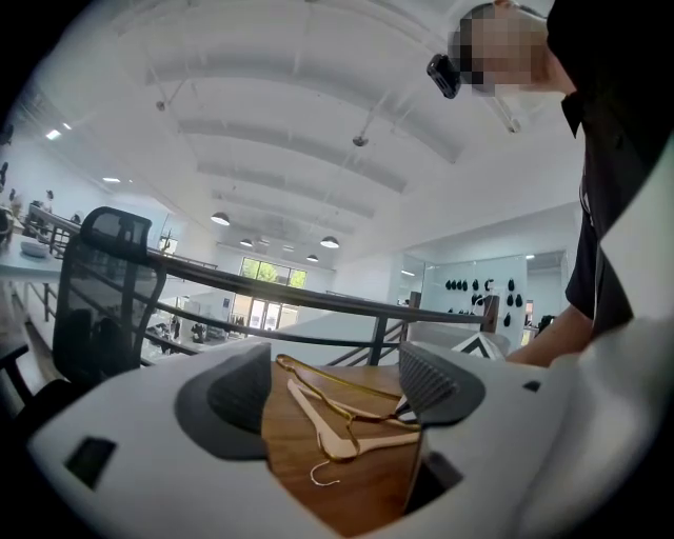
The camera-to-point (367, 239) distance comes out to 4.92 metres.
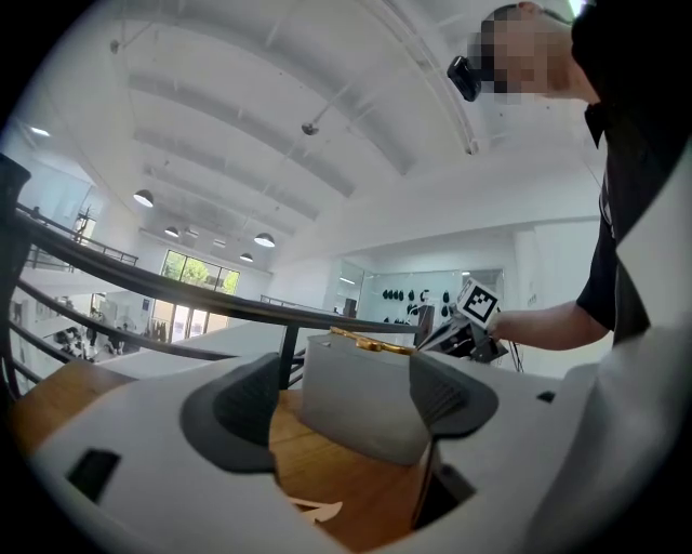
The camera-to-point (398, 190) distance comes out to 2.66 metres.
